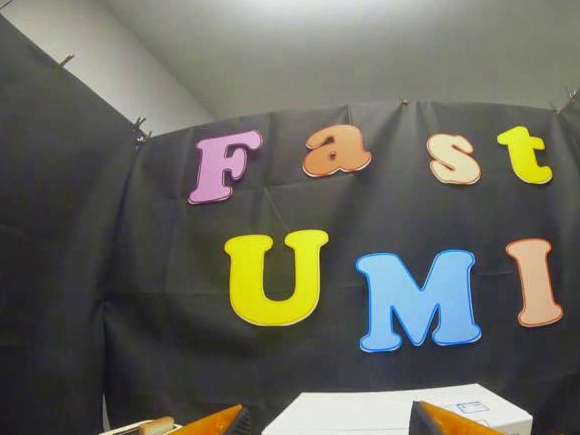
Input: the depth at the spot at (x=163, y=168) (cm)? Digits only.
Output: 119.7
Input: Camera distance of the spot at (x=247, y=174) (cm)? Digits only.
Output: 113.6
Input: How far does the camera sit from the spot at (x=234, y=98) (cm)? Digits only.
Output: 238.2
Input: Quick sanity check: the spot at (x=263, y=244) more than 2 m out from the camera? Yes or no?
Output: No.
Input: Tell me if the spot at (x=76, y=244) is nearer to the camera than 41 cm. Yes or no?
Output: No.
